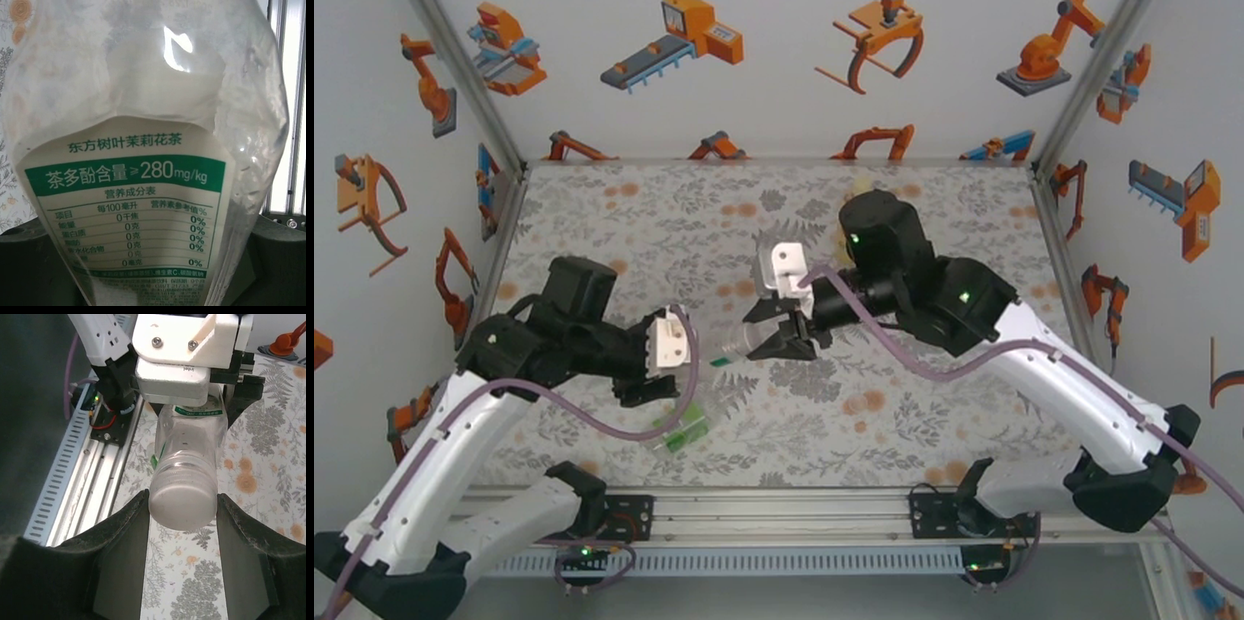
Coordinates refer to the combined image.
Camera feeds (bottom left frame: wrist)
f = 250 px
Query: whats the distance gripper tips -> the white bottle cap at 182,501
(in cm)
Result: approximately 1.4 centimetres
